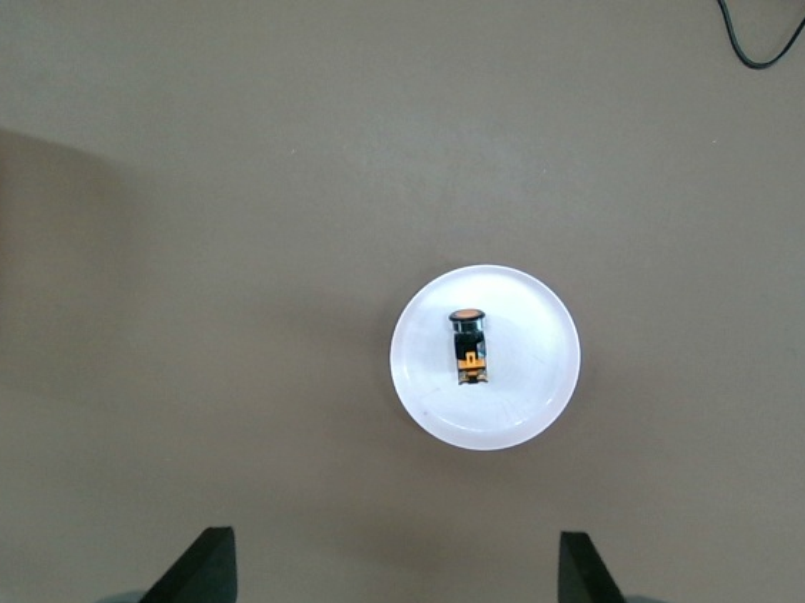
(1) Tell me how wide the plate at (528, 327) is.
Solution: Approximately 187 mm
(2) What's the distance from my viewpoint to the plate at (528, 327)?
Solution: Approximately 543 mm
